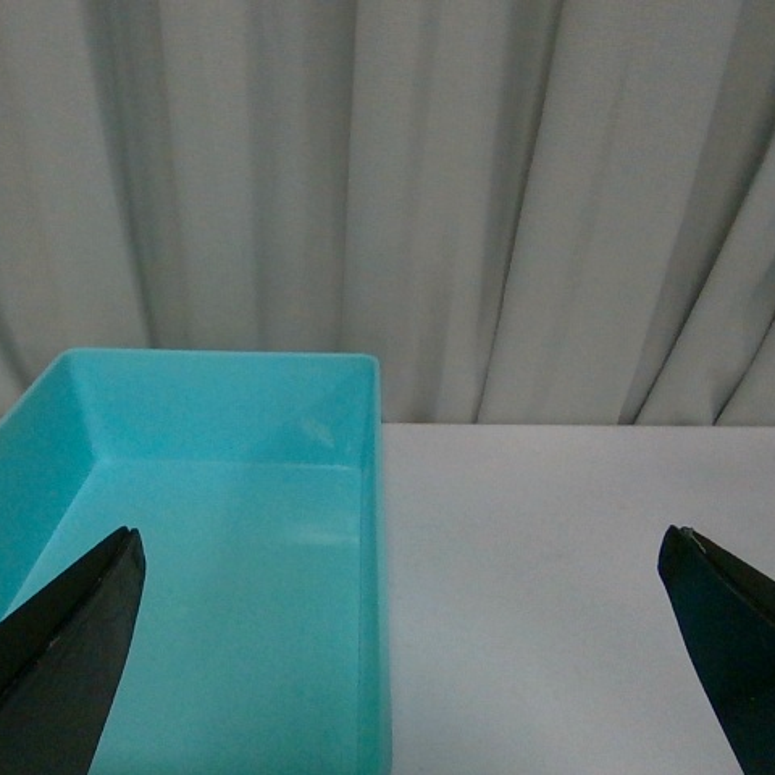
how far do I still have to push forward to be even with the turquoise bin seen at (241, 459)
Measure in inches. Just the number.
13.7
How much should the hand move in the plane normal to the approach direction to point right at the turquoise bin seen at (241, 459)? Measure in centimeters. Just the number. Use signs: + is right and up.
(-8.4, -23.5)
